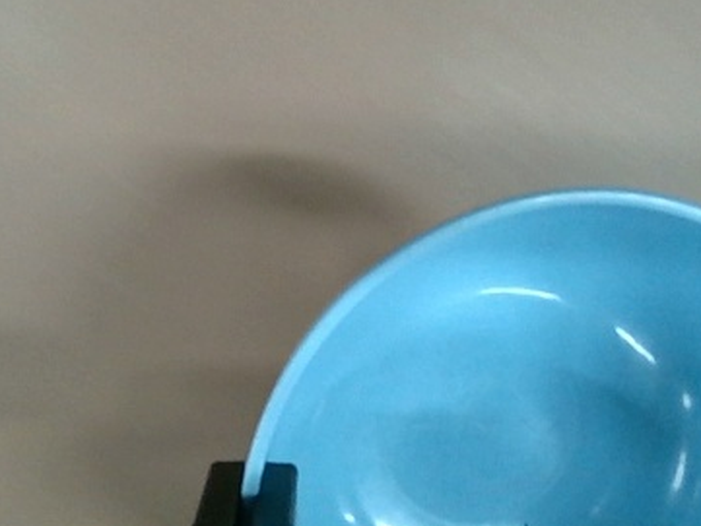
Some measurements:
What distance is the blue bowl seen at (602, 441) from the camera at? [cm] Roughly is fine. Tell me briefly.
The blue bowl seen at (602, 441) has a depth from the camera of 20 centimeters.
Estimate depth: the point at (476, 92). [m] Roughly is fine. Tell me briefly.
The z-distance from the camera to the point at (476, 92) is 0.23 meters.
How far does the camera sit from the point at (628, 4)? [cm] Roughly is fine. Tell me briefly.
The point at (628, 4) sits 24 centimeters from the camera.
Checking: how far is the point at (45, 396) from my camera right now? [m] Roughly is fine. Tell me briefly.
From the lens, the point at (45, 396) is about 0.23 meters away.
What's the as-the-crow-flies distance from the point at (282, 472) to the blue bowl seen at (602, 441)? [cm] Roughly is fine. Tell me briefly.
From the point at (282, 472) to the blue bowl seen at (602, 441) it is 9 centimeters.
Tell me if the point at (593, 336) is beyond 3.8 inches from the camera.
Yes
